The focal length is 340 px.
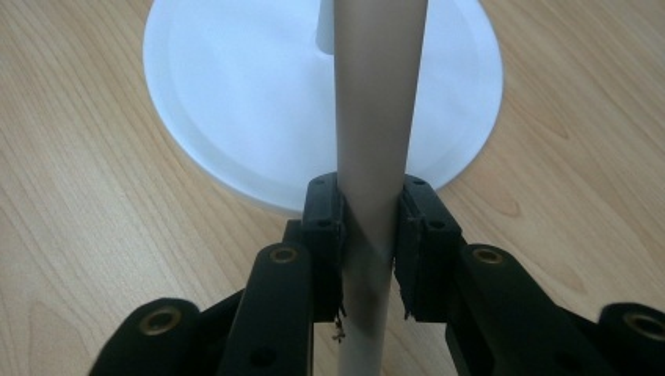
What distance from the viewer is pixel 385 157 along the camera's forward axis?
7.8 centimetres

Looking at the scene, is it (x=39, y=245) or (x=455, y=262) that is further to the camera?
(x=39, y=245)

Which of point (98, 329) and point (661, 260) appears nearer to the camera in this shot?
point (98, 329)

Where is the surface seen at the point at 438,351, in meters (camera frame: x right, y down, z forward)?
(0.051, 0.079, 0.163)

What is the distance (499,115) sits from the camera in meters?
0.210

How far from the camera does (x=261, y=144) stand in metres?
0.176

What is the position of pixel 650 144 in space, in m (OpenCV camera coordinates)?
(0.202, -0.027, 0.215)

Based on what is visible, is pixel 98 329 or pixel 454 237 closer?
pixel 454 237

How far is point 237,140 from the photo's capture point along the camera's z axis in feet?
0.574

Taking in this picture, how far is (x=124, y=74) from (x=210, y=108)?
5.9cm

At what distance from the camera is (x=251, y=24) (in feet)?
0.652

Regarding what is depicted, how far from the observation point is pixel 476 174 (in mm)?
194

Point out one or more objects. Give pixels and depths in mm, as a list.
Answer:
- rod [377,94]: 70 mm

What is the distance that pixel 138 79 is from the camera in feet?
0.625

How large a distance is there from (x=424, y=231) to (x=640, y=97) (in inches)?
9.82

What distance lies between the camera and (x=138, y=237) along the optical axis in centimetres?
16.4

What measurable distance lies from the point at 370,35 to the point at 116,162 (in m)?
0.162

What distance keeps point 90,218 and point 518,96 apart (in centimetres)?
25.2
